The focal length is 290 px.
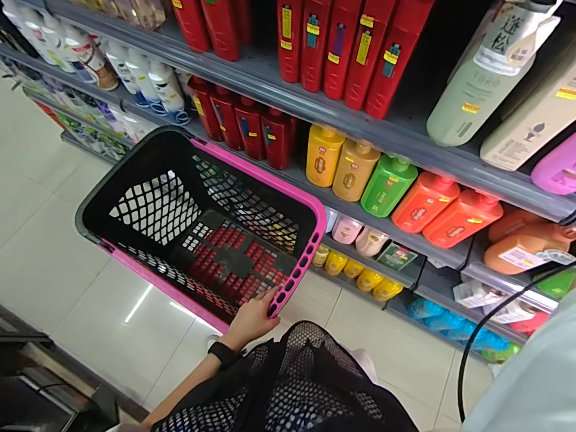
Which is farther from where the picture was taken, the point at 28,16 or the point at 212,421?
the point at 28,16

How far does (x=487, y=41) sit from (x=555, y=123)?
15.0 cm

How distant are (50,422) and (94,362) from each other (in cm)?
58.8

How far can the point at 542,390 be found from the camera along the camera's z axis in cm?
17.6

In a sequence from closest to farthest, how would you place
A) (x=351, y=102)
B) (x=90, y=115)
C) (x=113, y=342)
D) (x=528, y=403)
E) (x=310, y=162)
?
(x=528, y=403) < (x=351, y=102) < (x=310, y=162) < (x=90, y=115) < (x=113, y=342)

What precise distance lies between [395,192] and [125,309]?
1703mm

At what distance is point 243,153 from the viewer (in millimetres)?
936

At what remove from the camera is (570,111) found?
36.5cm

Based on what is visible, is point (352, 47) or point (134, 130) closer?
point (352, 47)

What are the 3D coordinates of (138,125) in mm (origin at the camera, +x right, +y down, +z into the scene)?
(-621, -376, 1195)

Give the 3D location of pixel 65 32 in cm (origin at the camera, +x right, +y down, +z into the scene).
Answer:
(-65.8, -54.4, 85.0)

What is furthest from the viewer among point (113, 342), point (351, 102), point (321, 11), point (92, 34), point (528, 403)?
point (113, 342)

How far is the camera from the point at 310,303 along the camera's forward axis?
141.7 centimetres

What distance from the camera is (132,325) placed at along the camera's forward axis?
1.757m

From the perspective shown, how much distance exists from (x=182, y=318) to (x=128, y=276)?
43.0cm

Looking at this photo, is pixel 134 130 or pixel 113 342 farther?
pixel 113 342

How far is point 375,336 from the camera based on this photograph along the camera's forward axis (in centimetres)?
134.4

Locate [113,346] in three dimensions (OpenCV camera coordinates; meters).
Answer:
(-1.009, 0.753, 1.659)

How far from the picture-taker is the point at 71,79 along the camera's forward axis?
114.0 cm

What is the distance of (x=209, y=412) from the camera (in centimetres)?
30.7

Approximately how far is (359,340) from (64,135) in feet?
6.906

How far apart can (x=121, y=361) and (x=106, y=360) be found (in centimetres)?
7.4

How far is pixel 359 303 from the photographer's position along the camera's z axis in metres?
1.423
